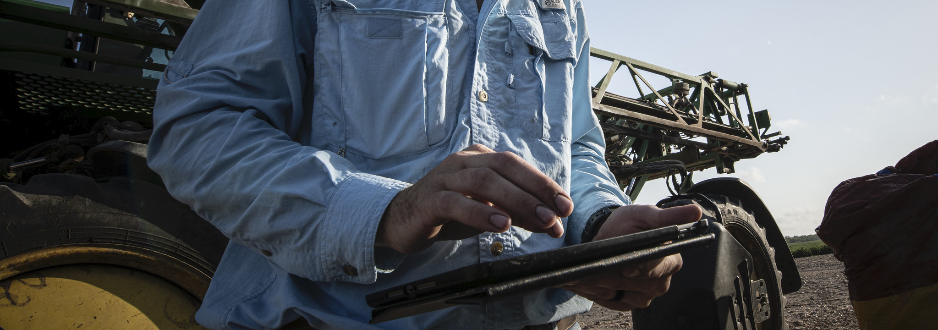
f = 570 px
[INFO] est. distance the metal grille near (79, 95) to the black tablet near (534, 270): 94.7 cm
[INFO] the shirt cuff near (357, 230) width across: 7.9 cm
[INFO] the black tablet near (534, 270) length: 22.1 cm
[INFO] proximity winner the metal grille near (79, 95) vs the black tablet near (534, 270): the black tablet
